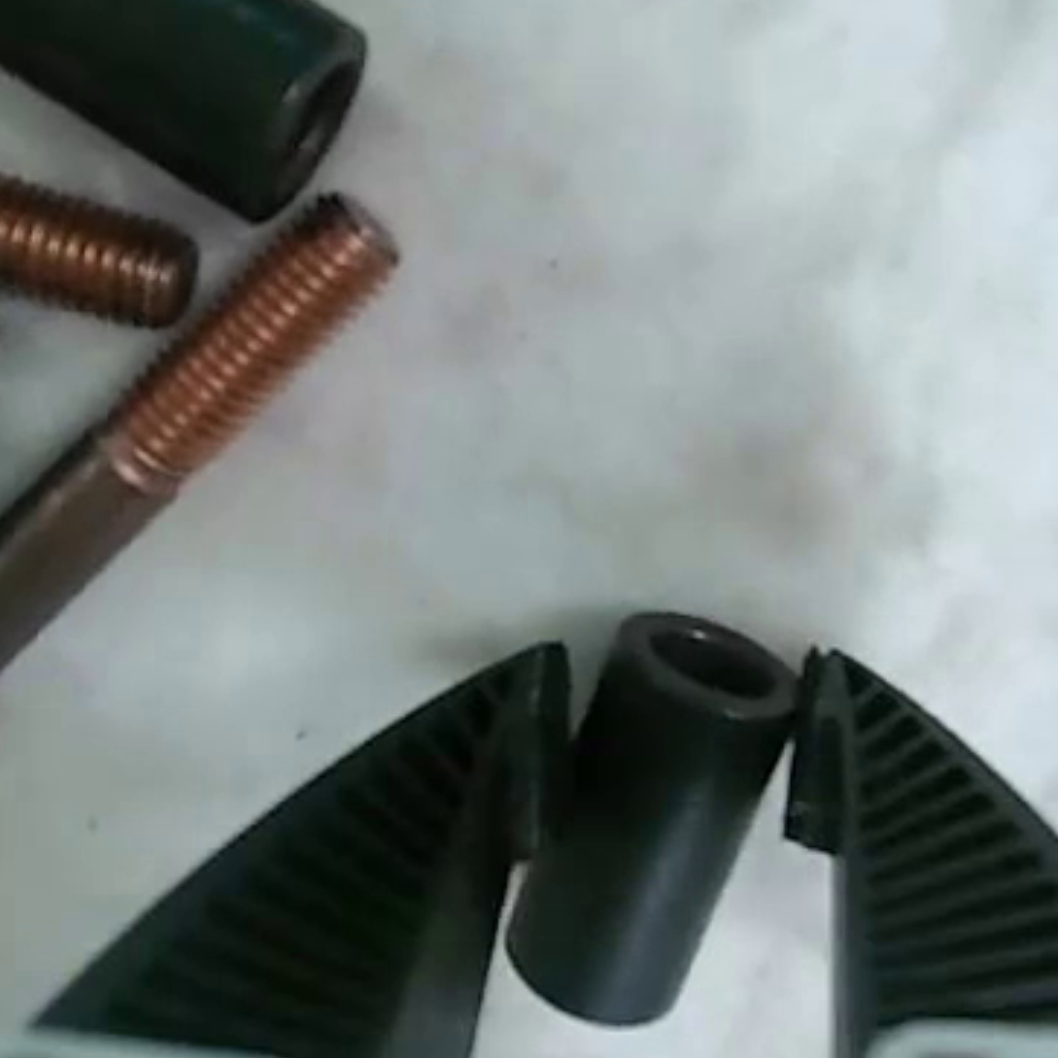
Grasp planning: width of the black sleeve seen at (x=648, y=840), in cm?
1.7 cm

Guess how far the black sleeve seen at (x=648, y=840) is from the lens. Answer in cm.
12.1 cm

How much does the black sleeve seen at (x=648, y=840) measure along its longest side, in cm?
4.0 cm

